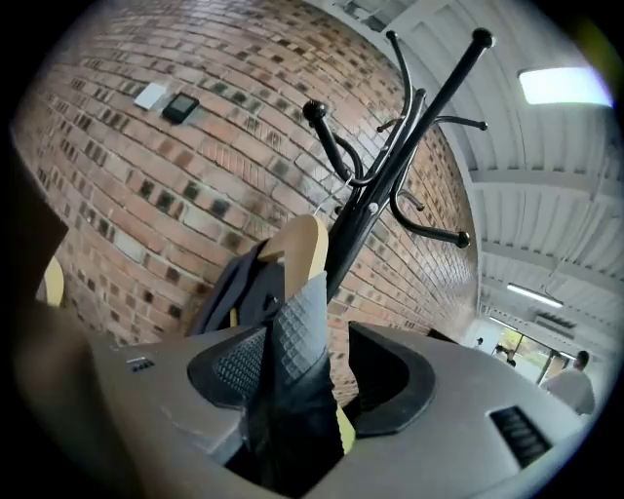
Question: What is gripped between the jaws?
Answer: A wooden hanger

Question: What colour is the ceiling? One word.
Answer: White

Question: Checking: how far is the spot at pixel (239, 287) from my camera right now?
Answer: Around 180 mm.

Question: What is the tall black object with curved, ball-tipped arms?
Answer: A coat rack

